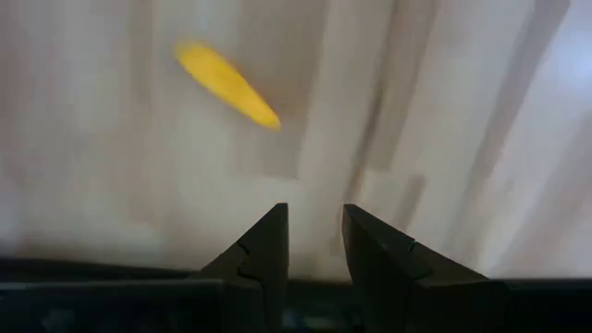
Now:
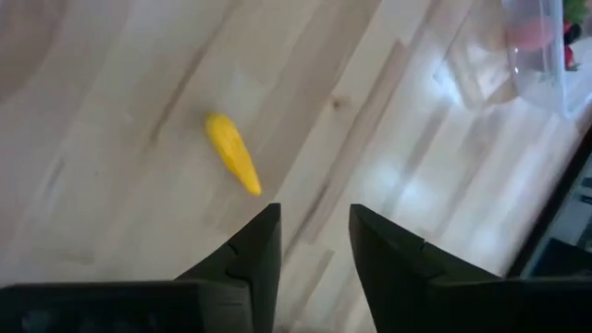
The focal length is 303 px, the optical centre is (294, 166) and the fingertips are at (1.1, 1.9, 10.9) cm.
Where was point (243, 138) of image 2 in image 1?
[233, 64]
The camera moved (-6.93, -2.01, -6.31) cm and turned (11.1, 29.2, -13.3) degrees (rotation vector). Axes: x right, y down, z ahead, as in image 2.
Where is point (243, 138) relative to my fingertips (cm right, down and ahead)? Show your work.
Same point in image 1: (233, 64)
Lens distortion: small
With the camera's turn undone = (233, 64) rotated by (-11.1, -29.2, 13.3) degrees = (73, 76)
Shift in x = 73 - 243 = -170 px
Pixels from centre = 73 - 294 = -221 px
Depth = (focal length · move right - pixels from centre · move ahead) / shift = (303 · (-6.93) - (-221) · (-6.31)) / (-170) = (-2099.79 - 1394.51) / (-170) = -3494.3 / (-170) = 20.6 cm
Right of the camera = (x - centre x) · depth / focal length = (243 - 294) · 20.6 / 303 = -3.5 cm
Down from the camera = (y - centre y) · depth / focal length = (138 - 166) · 20.6 / 303 = -1.9 cm
Offset = (right, down, depth) - fingertips = (-3.5, -1.9, 20.6) - (1.1, 1.9, 10.9) = (-4.6, -3.8, 9.7) cm
Between the fingers? no
